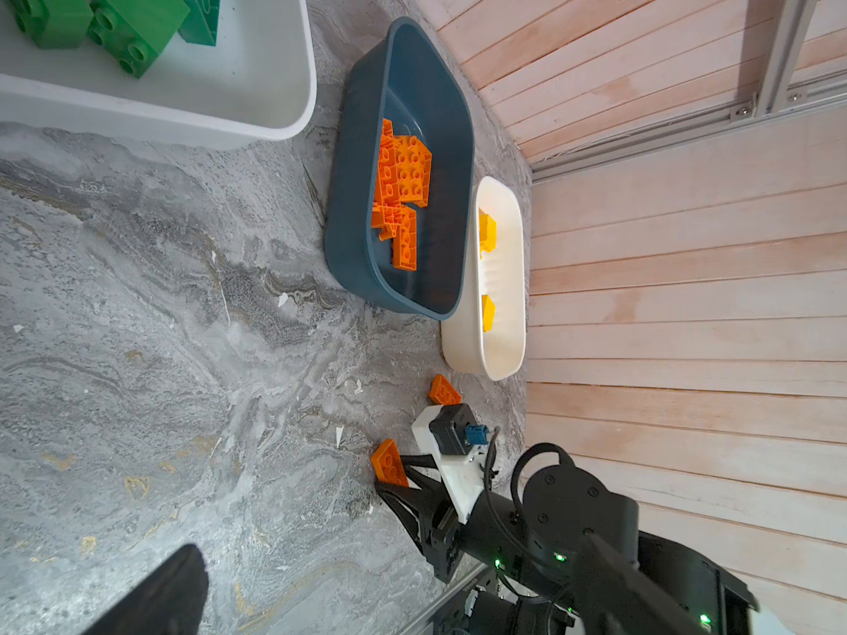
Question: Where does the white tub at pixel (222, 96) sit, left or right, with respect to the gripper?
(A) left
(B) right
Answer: (A) left

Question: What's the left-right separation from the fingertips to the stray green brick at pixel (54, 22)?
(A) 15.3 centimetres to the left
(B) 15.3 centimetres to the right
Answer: (A) 15.3 centimetres to the left

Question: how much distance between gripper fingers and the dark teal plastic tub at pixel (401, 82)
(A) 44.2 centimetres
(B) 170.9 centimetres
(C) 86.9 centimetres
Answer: (A) 44.2 centimetres

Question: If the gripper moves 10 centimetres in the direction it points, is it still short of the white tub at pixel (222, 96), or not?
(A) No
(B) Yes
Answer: (B) Yes

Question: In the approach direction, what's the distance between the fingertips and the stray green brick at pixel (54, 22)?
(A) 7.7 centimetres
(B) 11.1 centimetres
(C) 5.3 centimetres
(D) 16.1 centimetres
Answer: (D) 16.1 centimetres

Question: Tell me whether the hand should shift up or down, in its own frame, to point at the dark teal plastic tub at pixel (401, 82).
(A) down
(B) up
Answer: (B) up

